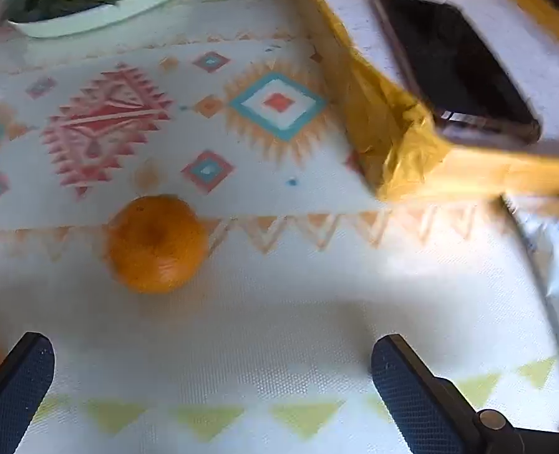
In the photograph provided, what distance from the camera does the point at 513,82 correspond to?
19.1 cm

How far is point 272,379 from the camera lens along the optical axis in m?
0.11

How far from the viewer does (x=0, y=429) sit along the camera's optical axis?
62mm

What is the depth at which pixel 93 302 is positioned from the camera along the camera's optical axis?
0.12 metres

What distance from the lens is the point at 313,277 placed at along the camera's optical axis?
0.14 m

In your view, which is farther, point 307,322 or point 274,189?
point 274,189

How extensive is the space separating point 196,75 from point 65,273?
13.2 cm

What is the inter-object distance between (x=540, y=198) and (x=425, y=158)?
71 mm

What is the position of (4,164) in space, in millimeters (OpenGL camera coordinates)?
(-143, 33, -162)

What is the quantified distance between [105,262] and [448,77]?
196 millimetres

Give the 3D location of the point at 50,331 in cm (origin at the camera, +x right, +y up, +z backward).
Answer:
(-8.1, -3.9, -11.7)

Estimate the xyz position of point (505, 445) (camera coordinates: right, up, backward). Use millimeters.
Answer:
(49, -43, -59)

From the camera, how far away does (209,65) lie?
207mm

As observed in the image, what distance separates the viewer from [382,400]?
111 millimetres

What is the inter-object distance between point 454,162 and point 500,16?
11.17 inches

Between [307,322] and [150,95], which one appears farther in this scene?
[150,95]

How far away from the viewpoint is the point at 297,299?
0.426 feet

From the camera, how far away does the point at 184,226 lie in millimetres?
113

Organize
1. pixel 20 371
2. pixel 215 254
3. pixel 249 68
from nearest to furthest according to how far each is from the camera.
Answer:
pixel 20 371, pixel 215 254, pixel 249 68

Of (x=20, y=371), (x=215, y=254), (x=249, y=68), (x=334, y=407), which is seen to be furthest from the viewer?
(x=249, y=68)

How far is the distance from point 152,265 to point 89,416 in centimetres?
5.6

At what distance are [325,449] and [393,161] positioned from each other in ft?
0.32

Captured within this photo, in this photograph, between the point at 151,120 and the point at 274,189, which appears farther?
the point at 151,120
